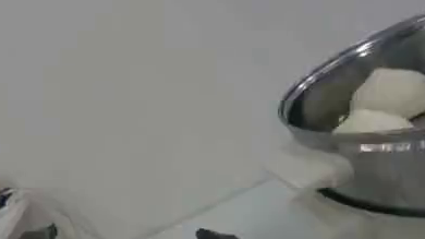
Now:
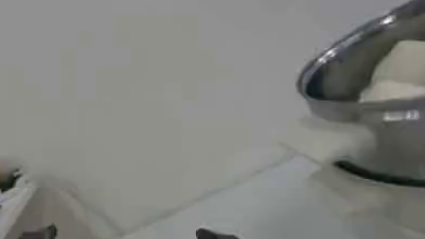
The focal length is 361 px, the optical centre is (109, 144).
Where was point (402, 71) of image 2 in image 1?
[378, 98]
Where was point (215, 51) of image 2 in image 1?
[202, 72]
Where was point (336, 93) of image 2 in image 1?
[315, 118]
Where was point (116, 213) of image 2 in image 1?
[106, 231]
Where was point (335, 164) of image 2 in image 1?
[316, 190]
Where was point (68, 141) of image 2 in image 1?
[58, 160]
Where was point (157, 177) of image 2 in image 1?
[147, 195]
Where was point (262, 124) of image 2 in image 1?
[249, 143]
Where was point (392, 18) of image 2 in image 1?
[368, 45]
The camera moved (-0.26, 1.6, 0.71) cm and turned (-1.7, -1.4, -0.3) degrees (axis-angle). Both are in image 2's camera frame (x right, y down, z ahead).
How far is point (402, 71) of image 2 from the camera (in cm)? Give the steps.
Same point in image 1: (378, 98)
Lens distortion: small
Corrected for the turn = (378, 98) rotated by (1.7, 1.4, 0.3) degrees = (393, 88)
Disparity in y = 88 − 71 = 17 px
Pixels from centre = 88 − 144 = -56 px
Depth = (focal length × move down − pixels from centre × move ahead) / disparity = (361 × 1.6 − (-56) × 0.71) / 17 = (577.6 − (-39.76)) / 17 = 617.36 / 17 = 36.3 cm
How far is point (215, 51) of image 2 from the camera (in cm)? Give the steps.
Same point in image 1: (202, 72)
Lens distortion: small
Corrected for the turn = (202, 72) rotated by (1.7, 1.4, 0.3) degrees = (213, 61)
Disparity in y = 61 − 51 = 10 px
Pixels from centre = 61 − 144 = -83 px
Depth = (focal length × move down − pixels from centre × move ahead) / disparity = (361 × 1.6 − (-83) × 0.71) / 10 = (577.6 − (-58.93)) / 10 = 636.53 / 10 = 63.7 cm
